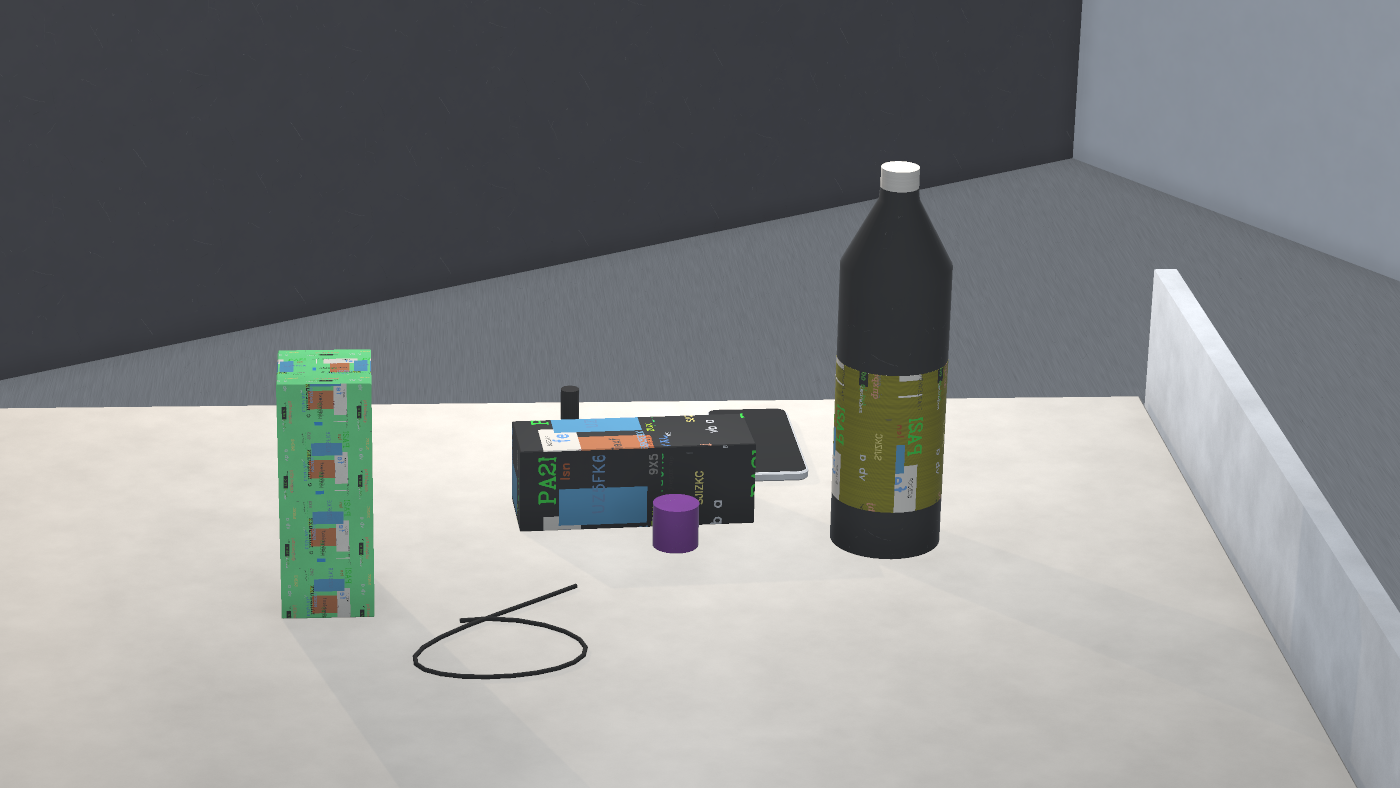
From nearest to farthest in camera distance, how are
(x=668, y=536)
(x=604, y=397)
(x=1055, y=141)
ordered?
(x=668, y=536)
(x=604, y=397)
(x=1055, y=141)

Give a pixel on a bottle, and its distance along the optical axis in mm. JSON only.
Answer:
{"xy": [891, 377], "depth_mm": 2681}

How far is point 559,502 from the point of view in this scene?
2.768 metres

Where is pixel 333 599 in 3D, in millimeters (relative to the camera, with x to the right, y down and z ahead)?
(-276, 155, 2606)

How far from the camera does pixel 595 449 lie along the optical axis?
9.042 feet

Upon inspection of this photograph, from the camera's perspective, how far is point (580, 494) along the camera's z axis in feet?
9.081

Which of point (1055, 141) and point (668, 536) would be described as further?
point (1055, 141)

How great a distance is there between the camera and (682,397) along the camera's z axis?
521.0 cm

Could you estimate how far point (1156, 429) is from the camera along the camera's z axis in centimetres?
301.2

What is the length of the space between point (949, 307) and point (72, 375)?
2796 millimetres

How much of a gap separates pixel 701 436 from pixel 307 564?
0.365 meters

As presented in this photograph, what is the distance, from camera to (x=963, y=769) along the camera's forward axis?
2.400 m

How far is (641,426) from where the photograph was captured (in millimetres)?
2804

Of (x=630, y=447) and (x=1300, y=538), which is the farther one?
(x=630, y=447)

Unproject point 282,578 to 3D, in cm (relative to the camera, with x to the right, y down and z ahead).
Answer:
(-31.4, 13.9, 259.6)

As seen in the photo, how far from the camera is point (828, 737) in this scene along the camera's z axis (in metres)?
2.442

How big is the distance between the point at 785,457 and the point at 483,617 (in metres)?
0.399

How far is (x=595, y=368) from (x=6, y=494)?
2531 millimetres
